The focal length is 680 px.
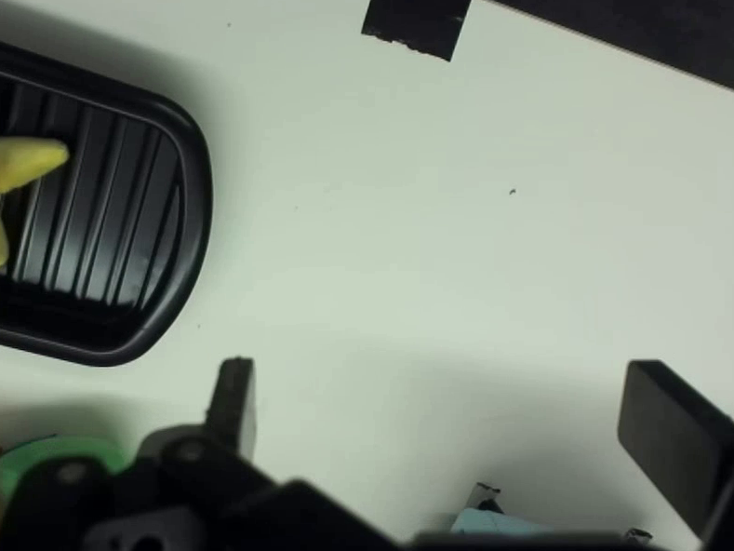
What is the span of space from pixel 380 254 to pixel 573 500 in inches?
9.77

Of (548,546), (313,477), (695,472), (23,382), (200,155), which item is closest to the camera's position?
(548,546)

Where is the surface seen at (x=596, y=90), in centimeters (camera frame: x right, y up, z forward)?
(12.7, 10.3, 39.8)

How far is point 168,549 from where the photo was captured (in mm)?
112

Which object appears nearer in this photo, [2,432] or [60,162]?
[60,162]

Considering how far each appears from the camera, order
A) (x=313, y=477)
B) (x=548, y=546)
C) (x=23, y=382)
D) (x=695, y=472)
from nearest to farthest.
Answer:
1. (x=548, y=546)
2. (x=695, y=472)
3. (x=23, y=382)
4. (x=313, y=477)

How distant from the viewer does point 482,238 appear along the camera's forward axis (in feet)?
1.37

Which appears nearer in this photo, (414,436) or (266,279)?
(266,279)

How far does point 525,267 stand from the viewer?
430 mm

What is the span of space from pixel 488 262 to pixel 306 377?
0.13 meters

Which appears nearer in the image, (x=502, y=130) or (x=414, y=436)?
(x=502, y=130)

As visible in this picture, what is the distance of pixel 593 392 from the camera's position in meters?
0.47

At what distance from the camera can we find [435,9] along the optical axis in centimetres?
36.4

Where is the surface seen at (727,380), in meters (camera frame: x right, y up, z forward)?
(0.246, -0.072, 0.493)

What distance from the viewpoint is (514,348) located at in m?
0.45

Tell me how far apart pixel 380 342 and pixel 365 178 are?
106mm

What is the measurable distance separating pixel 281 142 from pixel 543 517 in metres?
0.34

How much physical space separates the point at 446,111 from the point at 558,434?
240 mm

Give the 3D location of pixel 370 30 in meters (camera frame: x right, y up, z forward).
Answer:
(0.001, 0.128, 0.361)

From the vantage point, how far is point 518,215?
41.6 cm

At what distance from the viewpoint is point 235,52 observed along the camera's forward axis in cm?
35.1

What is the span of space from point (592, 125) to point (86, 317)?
0.31m

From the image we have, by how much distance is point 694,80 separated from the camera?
408 mm
